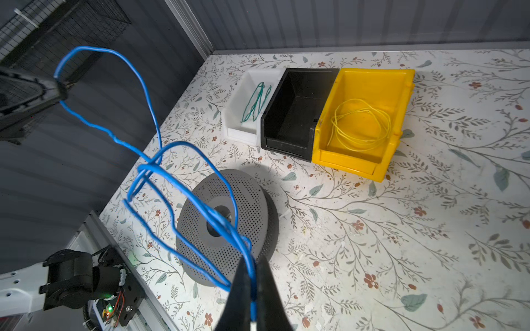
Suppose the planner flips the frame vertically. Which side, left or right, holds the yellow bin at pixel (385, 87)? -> right
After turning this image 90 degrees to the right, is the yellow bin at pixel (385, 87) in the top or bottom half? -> bottom
